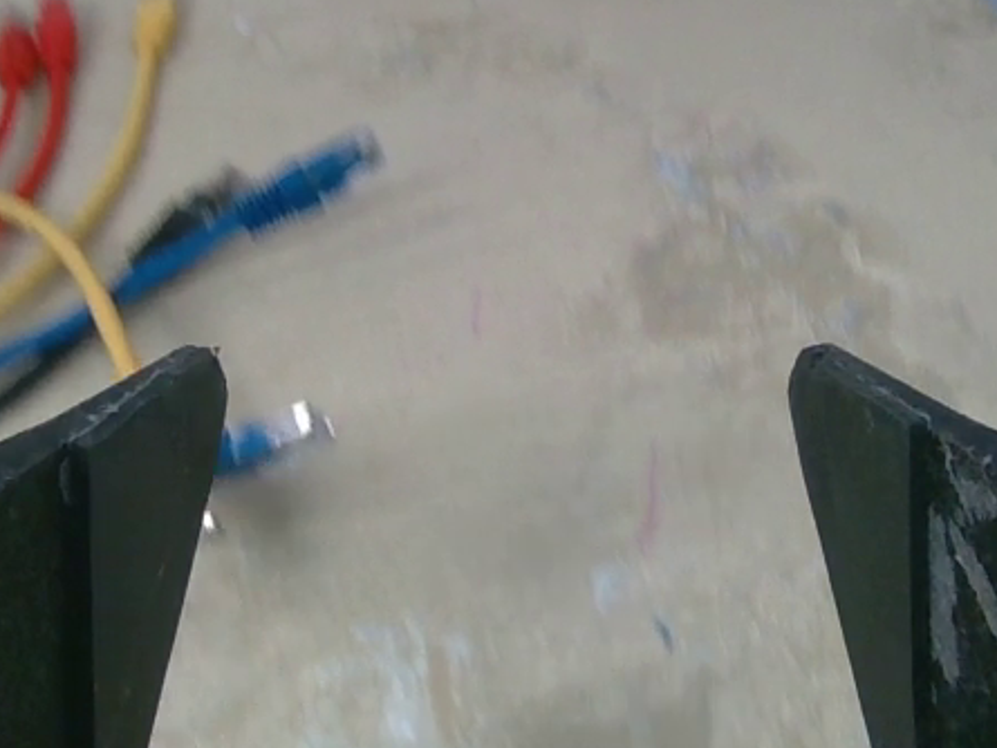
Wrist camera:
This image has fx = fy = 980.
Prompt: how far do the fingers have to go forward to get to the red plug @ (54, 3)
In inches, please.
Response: 9 inches from the fingertips.

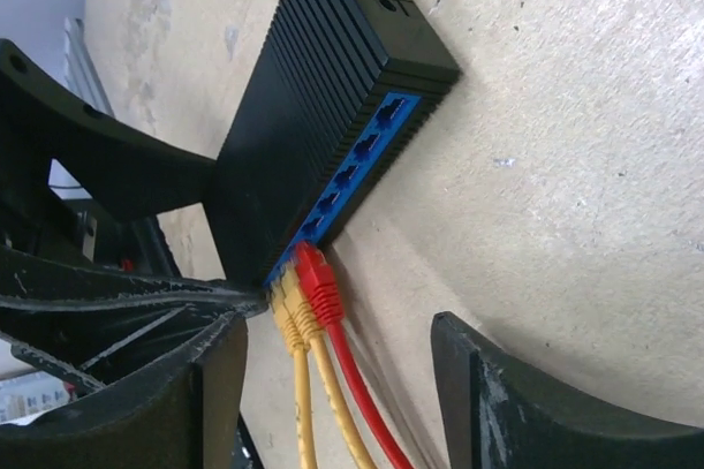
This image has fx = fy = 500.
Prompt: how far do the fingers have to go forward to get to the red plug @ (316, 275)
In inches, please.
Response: 2 inches from the fingertips.

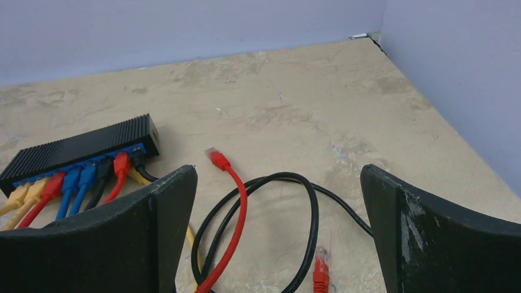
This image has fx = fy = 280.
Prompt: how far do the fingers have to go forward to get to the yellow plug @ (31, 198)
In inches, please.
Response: 2 inches from the fingertips.

